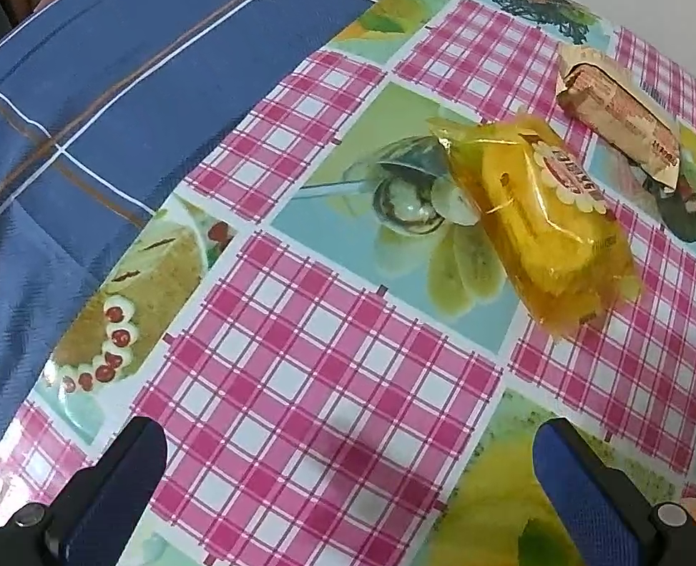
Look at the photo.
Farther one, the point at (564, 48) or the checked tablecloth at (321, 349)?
point at (564, 48)
